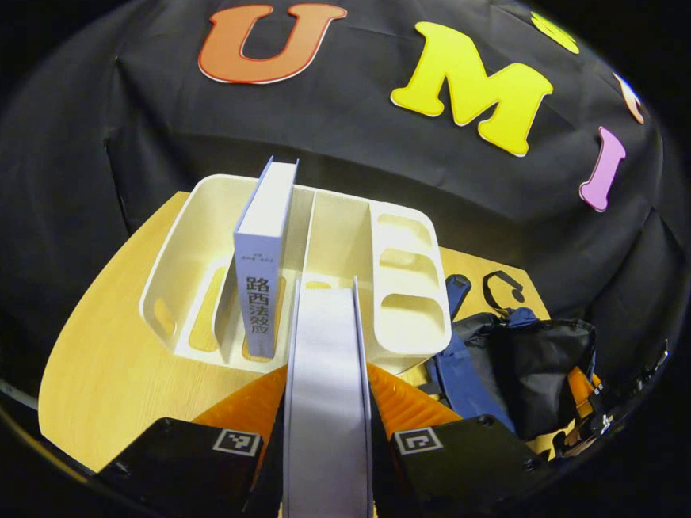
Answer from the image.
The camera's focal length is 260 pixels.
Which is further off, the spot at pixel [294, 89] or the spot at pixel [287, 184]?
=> The spot at pixel [294, 89] is more distant.
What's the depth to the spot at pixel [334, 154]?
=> I'd estimate 48.3 centimeters.
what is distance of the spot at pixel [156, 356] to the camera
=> 25.1 centimeters.
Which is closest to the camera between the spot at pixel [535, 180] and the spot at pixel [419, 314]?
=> The spot at pixel [419, 314] sits closer.
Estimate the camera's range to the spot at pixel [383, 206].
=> The spot at pixel [383, 206] sits about 35.1 centimeters away.
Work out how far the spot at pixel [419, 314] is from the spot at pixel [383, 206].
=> Estimated: 17.7 centimeters.
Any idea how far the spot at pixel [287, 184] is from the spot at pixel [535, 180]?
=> The distance is about 59.7 centimeters.
